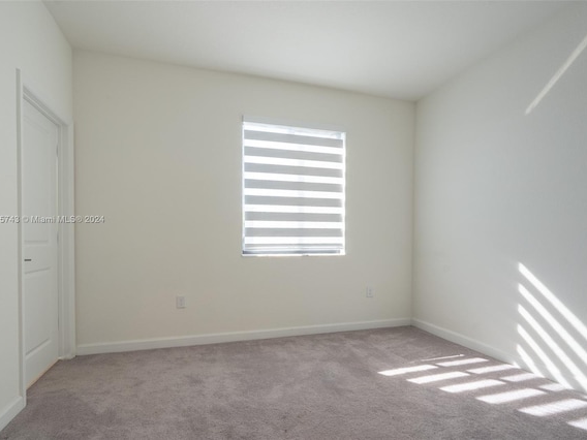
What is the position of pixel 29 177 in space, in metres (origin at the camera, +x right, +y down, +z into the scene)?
(-1.91, -0.31, 2.43)

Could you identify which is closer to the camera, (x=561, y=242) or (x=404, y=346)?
(x=561, y=242)

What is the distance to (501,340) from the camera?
2.87 m

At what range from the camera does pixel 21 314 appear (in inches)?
82.3

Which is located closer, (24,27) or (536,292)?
(24,27)

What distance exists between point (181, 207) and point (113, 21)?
1.61m

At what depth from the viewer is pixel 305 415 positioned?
6.53ft

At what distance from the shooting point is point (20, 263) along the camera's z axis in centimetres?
209

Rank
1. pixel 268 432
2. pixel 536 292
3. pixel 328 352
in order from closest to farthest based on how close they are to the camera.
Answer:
pixel 268 432 < pixel 536 292 < pixel 328 352

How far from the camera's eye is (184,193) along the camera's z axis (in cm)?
329

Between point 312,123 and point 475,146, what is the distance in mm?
1695

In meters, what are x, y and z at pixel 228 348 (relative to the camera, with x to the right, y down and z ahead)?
(-0.62, 1.24, 3.18)

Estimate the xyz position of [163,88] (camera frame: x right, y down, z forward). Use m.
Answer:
(-1.26, -1.29, 3.24)

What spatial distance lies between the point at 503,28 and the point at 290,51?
1.77 meters

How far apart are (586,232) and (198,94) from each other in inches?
137

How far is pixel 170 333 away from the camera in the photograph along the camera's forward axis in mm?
3230

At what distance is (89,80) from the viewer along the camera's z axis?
3072mm

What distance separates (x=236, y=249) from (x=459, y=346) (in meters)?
2.46

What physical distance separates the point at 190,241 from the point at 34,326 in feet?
4.40

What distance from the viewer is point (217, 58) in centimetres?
314

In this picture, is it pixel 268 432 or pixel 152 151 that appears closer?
pixel 268 432

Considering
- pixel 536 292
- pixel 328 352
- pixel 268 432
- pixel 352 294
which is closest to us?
pixel 268 432

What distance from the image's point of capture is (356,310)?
3835 millimetres
